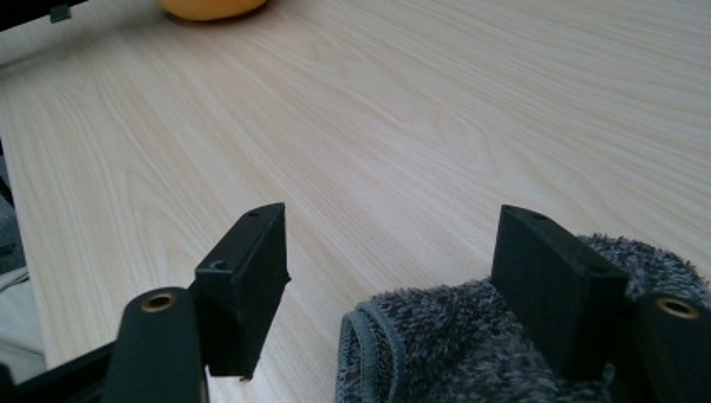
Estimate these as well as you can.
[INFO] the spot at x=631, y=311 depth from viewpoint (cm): 6.7
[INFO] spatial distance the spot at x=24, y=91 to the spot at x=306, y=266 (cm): 33.7
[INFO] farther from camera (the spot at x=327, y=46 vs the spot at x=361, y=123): spot at x=327, y=46
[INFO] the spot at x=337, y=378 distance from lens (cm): 14.0
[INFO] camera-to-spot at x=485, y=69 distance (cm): 26.7
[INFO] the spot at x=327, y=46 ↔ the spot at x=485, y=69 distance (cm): 13.4
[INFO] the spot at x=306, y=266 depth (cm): 18.3
